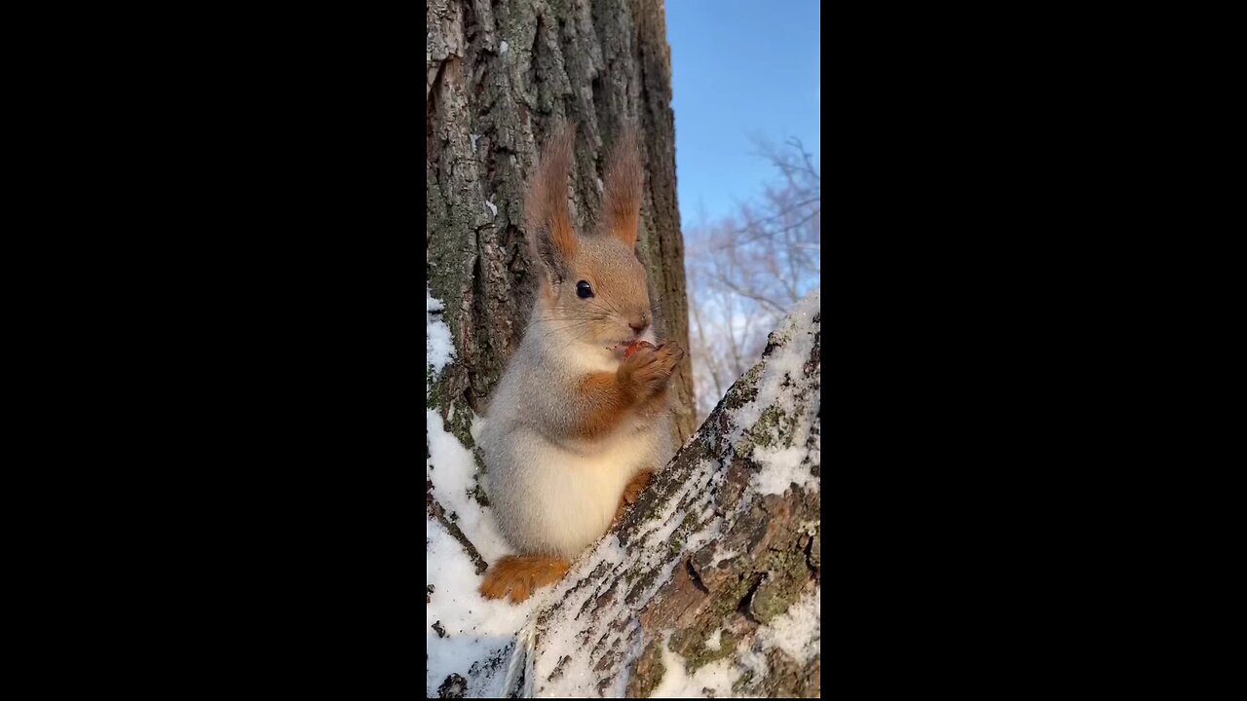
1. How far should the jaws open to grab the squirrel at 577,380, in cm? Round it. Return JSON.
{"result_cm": 8}
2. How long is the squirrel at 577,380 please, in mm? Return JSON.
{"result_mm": 220}
